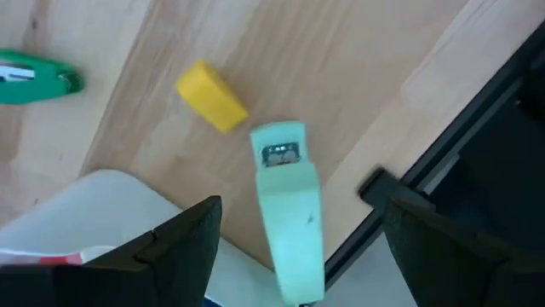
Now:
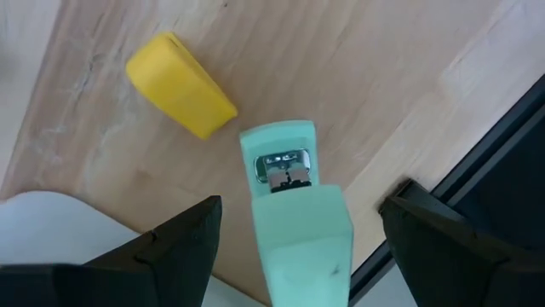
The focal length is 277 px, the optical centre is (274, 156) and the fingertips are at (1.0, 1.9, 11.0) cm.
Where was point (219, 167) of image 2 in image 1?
[235, 154]
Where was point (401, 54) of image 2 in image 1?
[370, 70]
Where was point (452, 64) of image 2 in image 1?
[411, 76]
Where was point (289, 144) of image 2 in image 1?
[284, 138]
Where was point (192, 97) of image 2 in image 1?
[218, 104]
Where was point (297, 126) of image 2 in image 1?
[291, 125]
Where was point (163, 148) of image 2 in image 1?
[196, 139]
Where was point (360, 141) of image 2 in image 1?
[341, 136]
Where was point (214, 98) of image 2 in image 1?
[232, 106]
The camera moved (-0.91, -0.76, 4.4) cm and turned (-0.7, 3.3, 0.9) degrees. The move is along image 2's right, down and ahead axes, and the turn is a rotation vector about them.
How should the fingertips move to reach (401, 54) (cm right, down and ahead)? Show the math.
Match in image 1: (370, 70)
Lens distortion: small
Corrected for the turn = (370, 70) rotated by (0.7, -3.3, -0.9) degrees = (351, 66)
Shift in x = 351 − 401 = -50 px
Pixels from centre = 351 − 274 = 77 px
Depth = (focal length × move right − pixels from centre × move ahead) / shift = (277 × (-0.91) − 77 × 4.4) / (-50) = (-252.07 − 338.8) / (-50) = -590.87 / (-50) = 11.8 cm
Right of the camera = (x − centre x) × depth / focal length = (401 − 274) × 11.8 / 277 = 5.4 cm
Down from the camera = (y − centre y) × depth / focal length = (54 − 156) × 11.8 / 277 = -4.3 cm
From the fingertips = (right, down, depth) − fingertips = (5.4, -4.3, 11.8) − (1.0, 1.9, 11.0) = (4.4, -6.2, 0.8) cm
Between the fingers? no
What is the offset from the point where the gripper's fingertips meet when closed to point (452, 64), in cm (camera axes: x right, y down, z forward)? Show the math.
Match in image 1: (411, 76)
Lens distortion: small
Corrected for the turn = (411, 76) rotated by (0.7, -3.3, -0.9) degrees = (391, 72)
Shift in x = 391 − 452 = -61 px
Pixels from centre = 391 − 274 = 117 px
Depth = (focal length × move right − pixels from centre × move ahead) / shift = (277 × (-0.91) − 117 × 4.4) / (-61) = (-252.07 − 514.8) / (-61) = -766.87 / (-61) = 12.6 cm
Right of the camera = (x − centre x) × depth / focal length = (452 − 274) × 12.6 / 277 = 8.1 cm
Down from the camera = (y − centre y) × depth / focal length = (64 − 156) × 12.6 / 277 = -4.2 cm
From the fingertips = (right, down, depth) − fingertips = (8.1, -4.2, 12.6) − (1.0, 1.9, 11.0) = (7.1, -6.1, 1.6) cm
Between the fingers? no
